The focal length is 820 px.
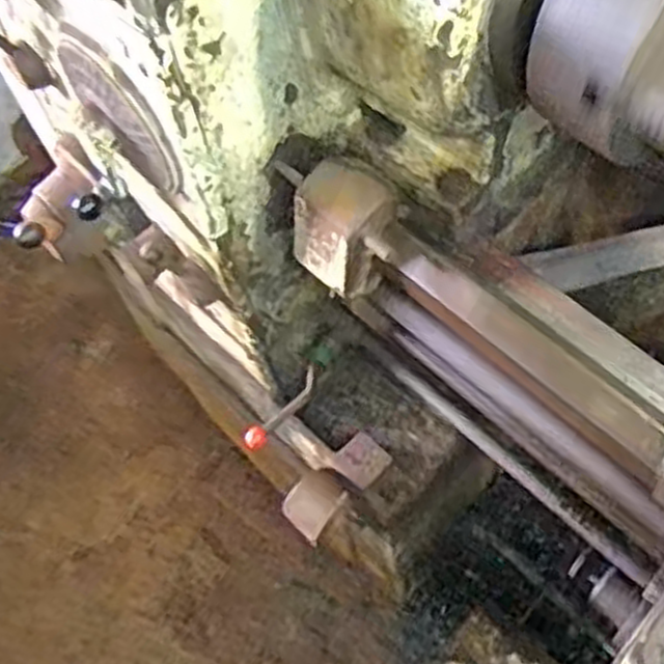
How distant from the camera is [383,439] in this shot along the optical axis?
1.124m

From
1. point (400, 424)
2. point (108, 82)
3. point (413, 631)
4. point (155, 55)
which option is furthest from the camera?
point (413, 631)

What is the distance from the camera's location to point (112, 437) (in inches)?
74.07

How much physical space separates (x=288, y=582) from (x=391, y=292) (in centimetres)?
83.1

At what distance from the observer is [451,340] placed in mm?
873

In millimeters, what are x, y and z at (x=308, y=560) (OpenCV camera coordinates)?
(-33, 399, 1538)

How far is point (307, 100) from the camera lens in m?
0.797

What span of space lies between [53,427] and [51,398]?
61 mm

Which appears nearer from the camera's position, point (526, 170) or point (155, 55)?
point (155, 55)

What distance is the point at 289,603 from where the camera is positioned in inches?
60.39

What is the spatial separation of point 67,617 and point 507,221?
3.831ft

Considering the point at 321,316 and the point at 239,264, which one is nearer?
the point at 239,264

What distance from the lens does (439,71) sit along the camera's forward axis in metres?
0.633

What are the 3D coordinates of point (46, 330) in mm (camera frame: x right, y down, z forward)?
(-613, -13, 1924)

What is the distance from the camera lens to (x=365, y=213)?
780mm

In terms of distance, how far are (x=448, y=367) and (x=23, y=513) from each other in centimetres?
110.8

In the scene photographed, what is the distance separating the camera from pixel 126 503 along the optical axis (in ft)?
5.525

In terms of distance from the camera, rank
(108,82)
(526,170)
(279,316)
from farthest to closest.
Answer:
(279,316)
(526,170)
(108,82)

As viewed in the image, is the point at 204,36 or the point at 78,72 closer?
the point at 204,36

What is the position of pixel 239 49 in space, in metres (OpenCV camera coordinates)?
(-0.078, -0.241, 0.696)

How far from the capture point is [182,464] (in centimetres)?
168.0

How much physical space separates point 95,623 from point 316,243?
106.8 cm

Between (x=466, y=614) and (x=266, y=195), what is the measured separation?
84.5cm
